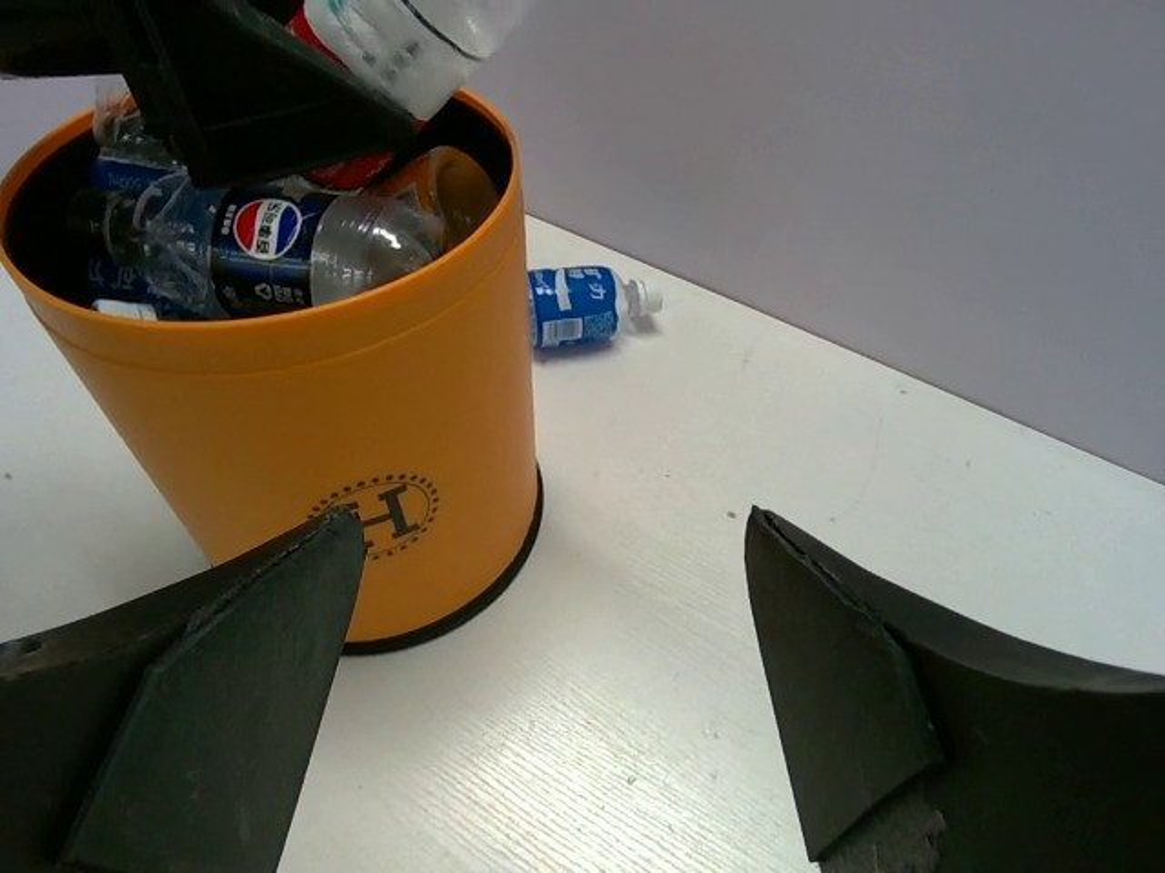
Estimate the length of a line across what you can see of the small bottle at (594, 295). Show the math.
Real size ~ 6.5 cm
Endpoints: (593, 266), (598, 344)
Size in the image = sqrt((598 - 593)**2 + (344 - 266)**2) = 78 px
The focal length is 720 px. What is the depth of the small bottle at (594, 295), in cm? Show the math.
Distance from the camera = focal length * real size / size in the image = 720 * 6.5 / 78 = 60.0 cm
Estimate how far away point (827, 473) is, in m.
0.54
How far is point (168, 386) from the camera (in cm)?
25.4
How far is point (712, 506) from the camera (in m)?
0.52
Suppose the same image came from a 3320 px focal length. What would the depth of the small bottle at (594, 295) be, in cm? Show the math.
Distance from the camera = focal length * real size / size in the image = 3320 * 6.5 / 78 = 276.7 cm
